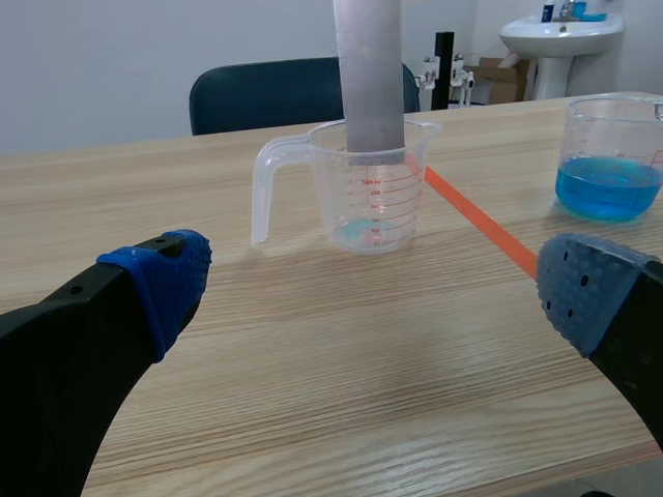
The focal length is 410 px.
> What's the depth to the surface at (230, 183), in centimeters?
It's about 47.1 centimeters away.
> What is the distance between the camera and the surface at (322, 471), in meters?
Somewhere near 0.177 meters.
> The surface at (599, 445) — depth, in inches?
7.1 inches or so.
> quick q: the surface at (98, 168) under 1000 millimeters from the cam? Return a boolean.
True
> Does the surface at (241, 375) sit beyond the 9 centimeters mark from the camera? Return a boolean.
True
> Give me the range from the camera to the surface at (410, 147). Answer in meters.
Close to 0.275 meters.
